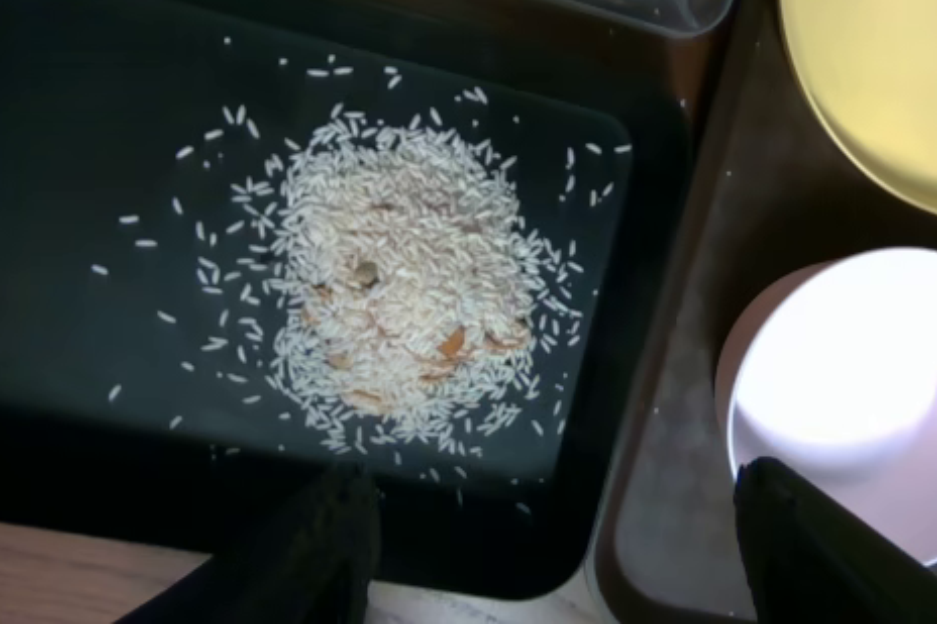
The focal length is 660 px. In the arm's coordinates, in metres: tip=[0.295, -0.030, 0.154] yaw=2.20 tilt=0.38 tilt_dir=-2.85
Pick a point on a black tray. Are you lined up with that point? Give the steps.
Black tray: pixel (41, 120)
Spot straight below the gripper: (495, 308)
Gap right in the image ≈ -0.160 m
Gap up in the image ≈ 0.067 m
Image right, in the arm's axes = (cos(yaw), sin(yaw)) = (cos(2.20), sin(2.20)) = (-0.589, 0.808)
Image up, in the arm's axes = (-sin(yaw), cos(yaw)) = (-0.808, -0.589)
Move = gap right · image right + gap up · image up = -0.160 · (-0.589, 0.808) + 0.067 · (-0.808, -0.589) = (0.040, -0.169) m
New position = tip + move = (0.295, -0.030) + (0.040, -0.169) = (0.335, -0.199) m
Distance to move = √(0.040² + (-0.169)²) = 0.174 m
Lined up (within 0.02 m)? 0.174 ≥ 0.02, so no
